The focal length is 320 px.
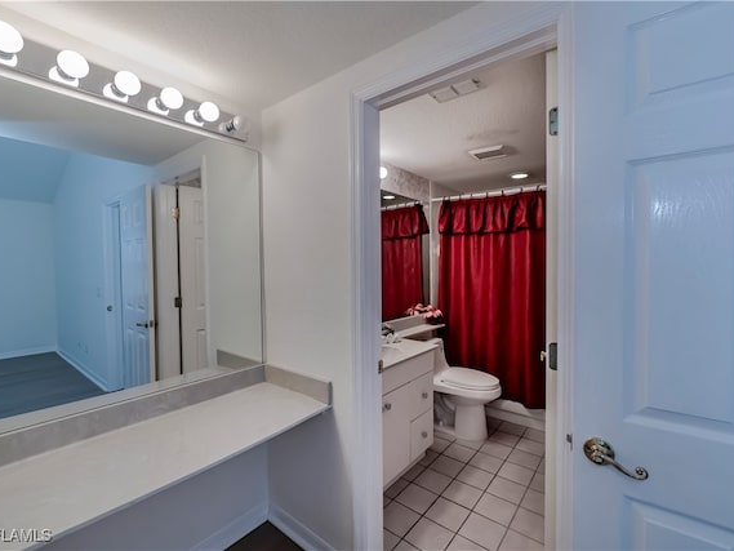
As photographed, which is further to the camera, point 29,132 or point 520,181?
point 520,181

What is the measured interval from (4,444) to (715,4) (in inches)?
87.7

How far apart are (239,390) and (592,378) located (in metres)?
1.51

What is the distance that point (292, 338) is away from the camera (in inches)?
63.4

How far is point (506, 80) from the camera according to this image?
1.50 m

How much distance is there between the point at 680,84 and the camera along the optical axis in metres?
0.69

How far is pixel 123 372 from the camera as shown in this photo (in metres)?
1.39

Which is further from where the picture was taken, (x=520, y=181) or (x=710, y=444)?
(x=520, y=181)

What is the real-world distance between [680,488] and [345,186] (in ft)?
4.39

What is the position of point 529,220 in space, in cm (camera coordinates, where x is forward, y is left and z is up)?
(261, -133, 45)

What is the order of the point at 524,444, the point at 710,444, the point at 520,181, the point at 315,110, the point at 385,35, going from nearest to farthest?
the point at 710,444
the point at 385,35
the point at 315,110
the point at 524,444
the point at 520,181

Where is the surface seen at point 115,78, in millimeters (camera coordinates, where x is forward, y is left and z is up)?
(1204, 915, 720)

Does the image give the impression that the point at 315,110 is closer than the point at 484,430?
Yes

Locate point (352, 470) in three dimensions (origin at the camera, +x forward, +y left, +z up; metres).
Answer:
(1.40, 0.06, -0.84)

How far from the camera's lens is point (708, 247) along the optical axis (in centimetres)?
67

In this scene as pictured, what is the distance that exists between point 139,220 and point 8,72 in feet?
1.93

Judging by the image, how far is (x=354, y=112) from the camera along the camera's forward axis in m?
1.33

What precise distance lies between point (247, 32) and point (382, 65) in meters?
0.49

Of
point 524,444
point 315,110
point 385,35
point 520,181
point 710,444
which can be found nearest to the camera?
point 710,444

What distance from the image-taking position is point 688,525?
712 millimetres

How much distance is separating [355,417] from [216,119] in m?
1.46

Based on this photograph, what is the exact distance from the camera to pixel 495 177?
10.2 feet

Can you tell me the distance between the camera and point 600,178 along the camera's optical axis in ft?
2.58
